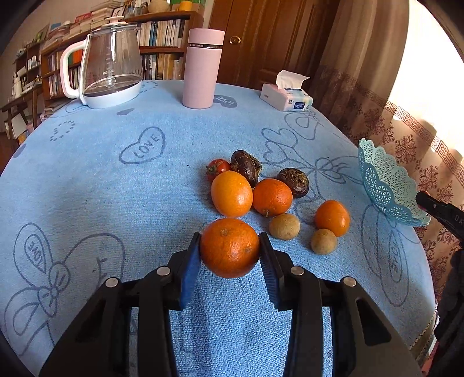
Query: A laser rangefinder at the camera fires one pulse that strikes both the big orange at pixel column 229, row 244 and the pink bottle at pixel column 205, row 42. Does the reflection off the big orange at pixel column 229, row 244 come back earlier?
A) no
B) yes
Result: B
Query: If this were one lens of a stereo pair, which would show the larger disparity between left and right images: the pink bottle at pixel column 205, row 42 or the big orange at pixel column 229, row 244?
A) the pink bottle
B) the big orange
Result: B
